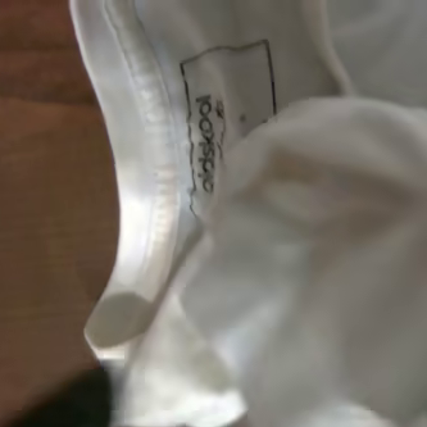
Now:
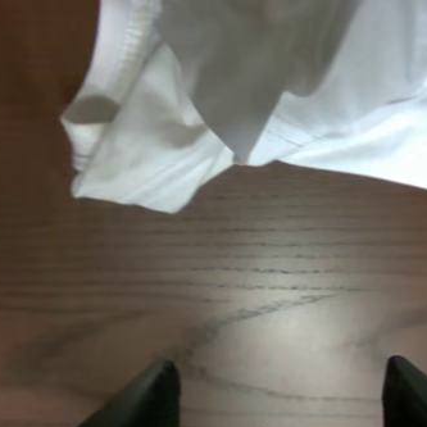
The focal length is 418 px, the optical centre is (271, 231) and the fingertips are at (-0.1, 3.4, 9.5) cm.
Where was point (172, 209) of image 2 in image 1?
[216, 424]
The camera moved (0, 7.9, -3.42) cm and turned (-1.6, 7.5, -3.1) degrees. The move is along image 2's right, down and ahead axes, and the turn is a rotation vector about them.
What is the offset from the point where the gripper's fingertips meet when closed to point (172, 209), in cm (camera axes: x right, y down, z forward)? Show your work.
Same point in image 1: (216, 424)
Lens distortion: small
With the camera's turn undone = (216, 424) rotated by (1.6, -7.5, 3.1) degrees = (150, 410)
Parallax in y = 410 - 209 = 201 px
Pixels from centre = 410 - 231 = 179 px
Depth = (focal length * move down - pixels from centre * move ahead) / parallax = (418 * 7.9 - 179 * (-3.42)) / 201 = (3302.2 - (-612.18)) / 201 = 3914.38 / 201 = 19.5 cm
Right of the camera = (x - centre x) * depth / focal length = (172 - 271) * 19.5 / 418 = -4.6 cm
Down from the camera = (y - centre y) * depth / focal length = (209 - 231) * 19.5 / 418 = -1.0 cm
Offset = (right, down, depth) - fingertips = (-4.6, -1.0, 19.5) - (-0.1, 3.4, 9.5) = (-4.5, -4.4, 10.0) cm
Between the fingers? no
